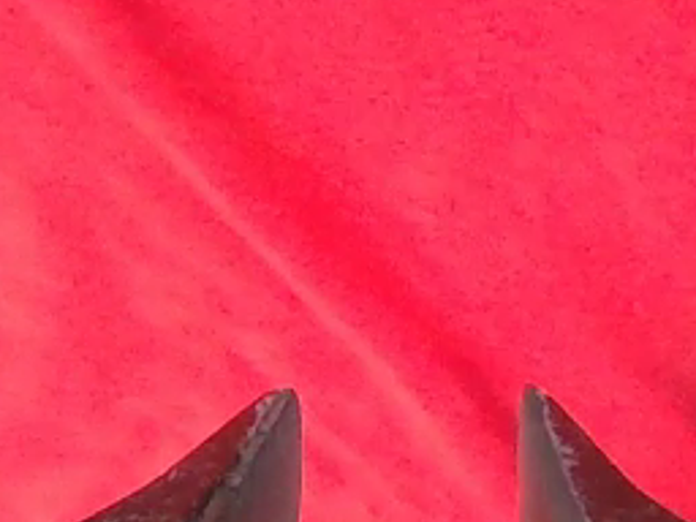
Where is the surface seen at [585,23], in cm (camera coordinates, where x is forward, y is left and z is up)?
(17.9, -4.0, 4.0)

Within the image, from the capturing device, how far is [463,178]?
0.20 meters

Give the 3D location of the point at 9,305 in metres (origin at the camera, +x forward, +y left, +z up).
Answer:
(0.242, 0.074, -0.010)

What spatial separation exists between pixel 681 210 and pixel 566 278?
0.083ft

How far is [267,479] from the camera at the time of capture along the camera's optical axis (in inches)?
4.91

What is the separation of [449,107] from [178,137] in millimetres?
54

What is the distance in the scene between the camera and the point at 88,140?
217 mm

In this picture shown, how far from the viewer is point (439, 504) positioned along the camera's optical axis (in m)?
0.23

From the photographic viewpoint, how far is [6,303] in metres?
0.24

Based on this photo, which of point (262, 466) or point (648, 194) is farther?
point (648, 194)

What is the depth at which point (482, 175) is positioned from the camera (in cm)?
19.6

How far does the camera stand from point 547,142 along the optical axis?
0.19 metres

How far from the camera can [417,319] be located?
0.21 meters

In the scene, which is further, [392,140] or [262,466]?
[392,140]

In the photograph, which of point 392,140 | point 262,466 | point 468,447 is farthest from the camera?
point 468,447

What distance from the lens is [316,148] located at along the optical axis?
0.20 meters

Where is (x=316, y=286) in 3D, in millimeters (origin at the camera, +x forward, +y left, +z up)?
(215, 6, -5)

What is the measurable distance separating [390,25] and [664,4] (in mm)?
47

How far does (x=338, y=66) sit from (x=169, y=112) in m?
0.04

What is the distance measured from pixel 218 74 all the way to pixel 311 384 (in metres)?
0.07

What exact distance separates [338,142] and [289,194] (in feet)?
0.05

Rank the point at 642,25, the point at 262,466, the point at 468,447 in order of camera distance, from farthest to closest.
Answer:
the point at 468,447
the point at 642,25
the point at 262,466

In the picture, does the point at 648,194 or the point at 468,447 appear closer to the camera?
the point at 648,194
